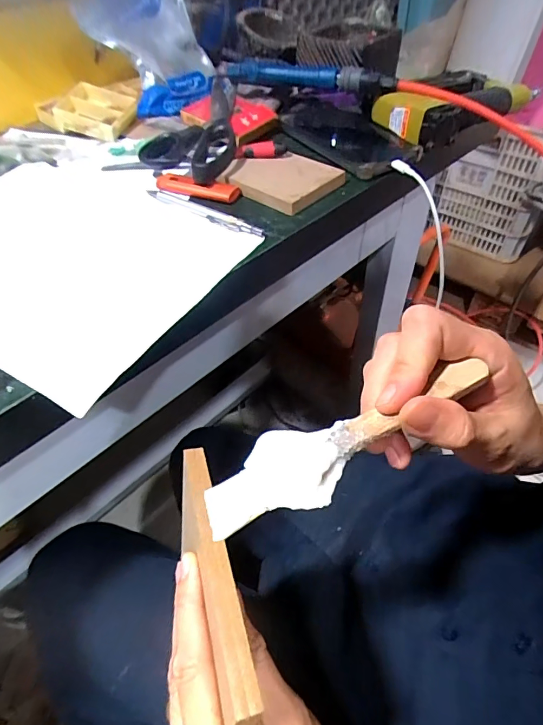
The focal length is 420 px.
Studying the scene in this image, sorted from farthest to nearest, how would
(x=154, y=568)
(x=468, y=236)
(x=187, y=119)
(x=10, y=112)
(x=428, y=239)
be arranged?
(x=468, y=236) > (x=428, y=239) > (x=10, y=112) > (x=187, y=119) > (x=154, y=568)

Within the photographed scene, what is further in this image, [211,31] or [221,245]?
[211,31]

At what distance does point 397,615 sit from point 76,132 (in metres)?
0.59

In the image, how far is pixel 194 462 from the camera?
220mm

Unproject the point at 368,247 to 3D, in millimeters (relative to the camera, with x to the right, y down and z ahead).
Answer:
(120, -143, 521)

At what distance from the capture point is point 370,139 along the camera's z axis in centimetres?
50.6

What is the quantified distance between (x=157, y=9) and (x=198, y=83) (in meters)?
0.08

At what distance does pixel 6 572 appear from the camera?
74.9 centimetres

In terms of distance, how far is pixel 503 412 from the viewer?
0.20 metres

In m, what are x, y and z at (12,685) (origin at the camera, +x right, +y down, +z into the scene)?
(-0.433, 0.541, 0.700)

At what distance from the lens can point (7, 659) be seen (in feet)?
2.36

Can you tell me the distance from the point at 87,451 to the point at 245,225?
233 millimetres

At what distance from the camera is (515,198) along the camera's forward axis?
1197mm

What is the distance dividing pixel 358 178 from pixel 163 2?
298 mm

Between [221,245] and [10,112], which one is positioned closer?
[221,245]

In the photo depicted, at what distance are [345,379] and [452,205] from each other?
28.54 inches

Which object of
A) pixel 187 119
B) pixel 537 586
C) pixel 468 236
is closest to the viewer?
pixel 537 586

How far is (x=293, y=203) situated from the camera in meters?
0.37

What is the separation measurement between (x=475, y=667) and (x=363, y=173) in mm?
411

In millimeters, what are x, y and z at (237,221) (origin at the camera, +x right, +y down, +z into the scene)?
(-28, -119, 355)

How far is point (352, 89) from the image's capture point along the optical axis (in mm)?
488

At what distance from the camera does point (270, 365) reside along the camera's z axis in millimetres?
966
